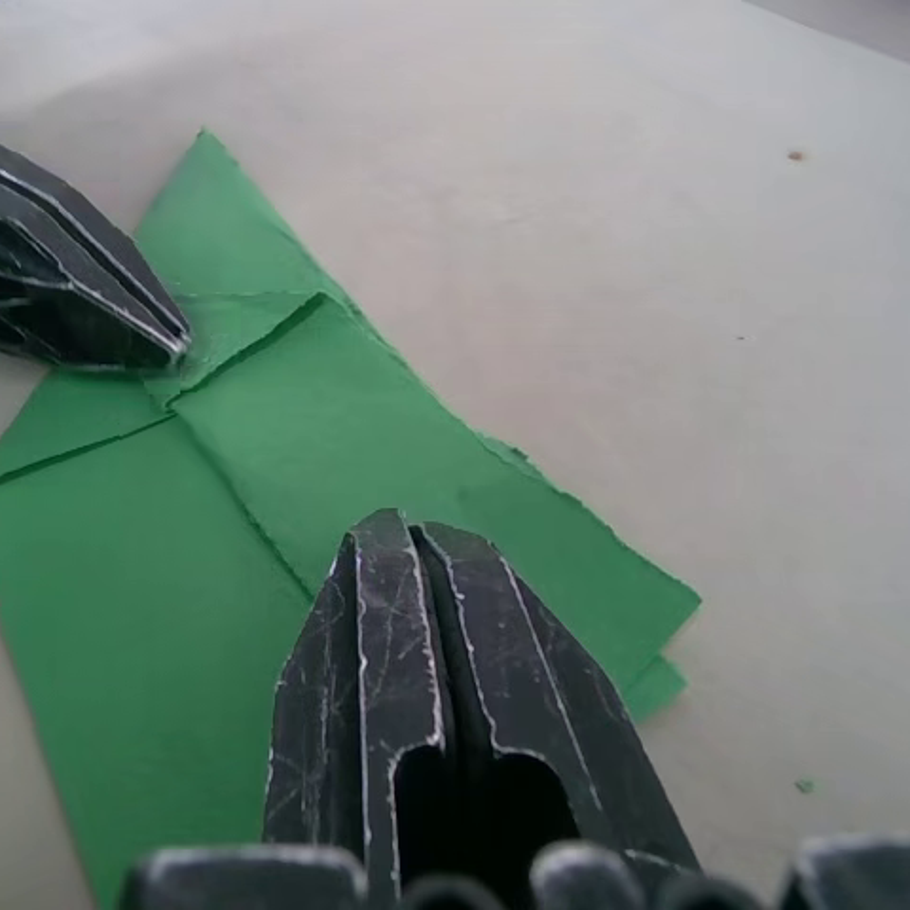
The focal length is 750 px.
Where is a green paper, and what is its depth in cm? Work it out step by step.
Pixel: (158, 520)
Edges: (65, 808), (445, 408)
Size in pixels = √((445 − 65)² + (808 − 408)²) = 552 px
Real size ≈ 7.9 cm
Distance from the camera = focal length × real size / size in pixels = 750 × 7.9 / 552 = 10.7 cm
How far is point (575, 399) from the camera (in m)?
0.126
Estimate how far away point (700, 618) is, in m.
0.102
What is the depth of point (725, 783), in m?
0.090
